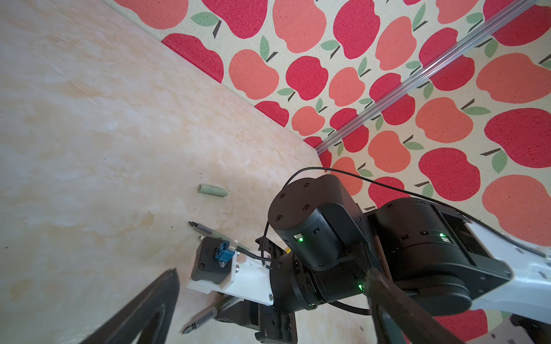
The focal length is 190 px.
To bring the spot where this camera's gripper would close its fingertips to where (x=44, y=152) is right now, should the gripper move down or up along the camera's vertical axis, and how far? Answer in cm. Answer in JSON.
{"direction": "up", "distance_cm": 6.7}

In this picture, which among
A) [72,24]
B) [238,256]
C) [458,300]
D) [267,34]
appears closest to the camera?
[458,300]

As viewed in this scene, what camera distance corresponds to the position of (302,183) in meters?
0.187

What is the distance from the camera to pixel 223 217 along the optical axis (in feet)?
1.174

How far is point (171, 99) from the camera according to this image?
1.347 ft

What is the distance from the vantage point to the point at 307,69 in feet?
2.269

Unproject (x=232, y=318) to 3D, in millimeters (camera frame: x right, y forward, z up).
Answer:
(-45, 223, -163)

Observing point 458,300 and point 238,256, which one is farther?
point 238,256

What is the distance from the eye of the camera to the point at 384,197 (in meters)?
0.788

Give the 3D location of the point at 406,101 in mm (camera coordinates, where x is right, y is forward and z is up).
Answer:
(581, 826, 268)

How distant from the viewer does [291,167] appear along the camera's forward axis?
680 mm

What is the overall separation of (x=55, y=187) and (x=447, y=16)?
108.1 cm

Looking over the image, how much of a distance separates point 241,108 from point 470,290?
23.70 inches

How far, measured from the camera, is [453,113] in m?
0.706

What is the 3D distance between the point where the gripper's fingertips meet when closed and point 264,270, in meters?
0.144

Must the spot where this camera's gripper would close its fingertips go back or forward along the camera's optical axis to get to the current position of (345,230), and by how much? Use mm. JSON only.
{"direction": "forward", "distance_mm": 64}

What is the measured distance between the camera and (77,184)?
0.745 feet

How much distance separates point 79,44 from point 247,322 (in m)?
0.465

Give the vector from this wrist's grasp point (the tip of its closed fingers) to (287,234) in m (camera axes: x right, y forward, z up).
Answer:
(0.014, 0.063, 0.000)

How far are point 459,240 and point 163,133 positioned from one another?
423mm

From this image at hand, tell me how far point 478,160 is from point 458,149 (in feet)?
0.202

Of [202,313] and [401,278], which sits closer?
[401,278]

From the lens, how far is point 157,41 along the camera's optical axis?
47.5 cm

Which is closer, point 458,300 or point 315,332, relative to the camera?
point 458,300

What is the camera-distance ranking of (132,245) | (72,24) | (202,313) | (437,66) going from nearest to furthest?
(132,245) → (202,313) → (72,24) → (437,66)

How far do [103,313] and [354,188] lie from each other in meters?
0.882

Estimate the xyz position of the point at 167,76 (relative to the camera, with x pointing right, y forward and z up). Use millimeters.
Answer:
(-235, 437, 193)
